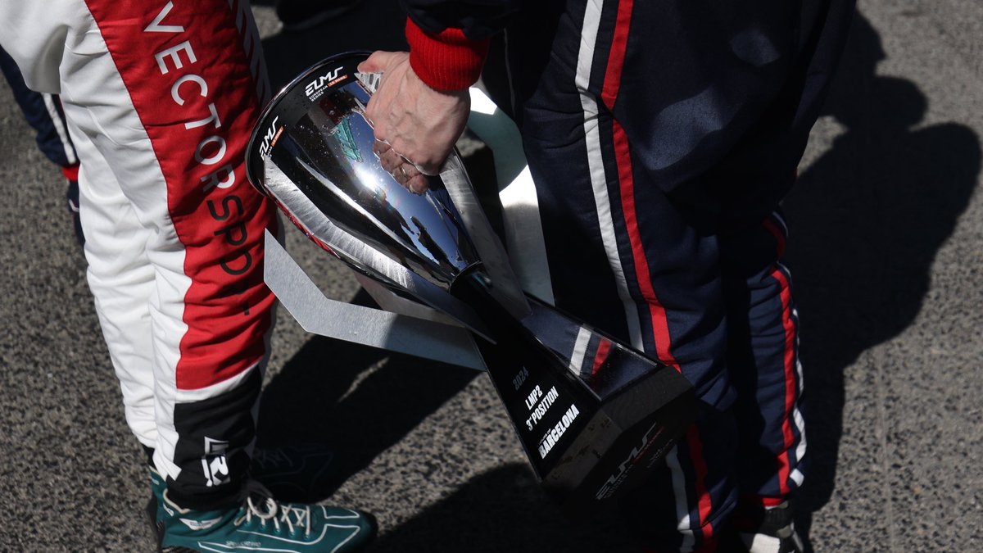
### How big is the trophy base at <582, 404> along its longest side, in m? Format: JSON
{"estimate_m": 0.28}

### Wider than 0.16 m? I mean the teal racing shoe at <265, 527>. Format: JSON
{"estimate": false}

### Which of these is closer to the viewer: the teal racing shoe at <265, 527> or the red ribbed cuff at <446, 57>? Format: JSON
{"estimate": "red ribbed cuff"}

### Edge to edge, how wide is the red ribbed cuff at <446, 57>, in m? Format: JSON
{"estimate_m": 0.08}

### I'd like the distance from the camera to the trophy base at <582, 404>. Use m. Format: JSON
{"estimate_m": 1.55}

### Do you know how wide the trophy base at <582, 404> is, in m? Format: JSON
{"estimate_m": 0.16}

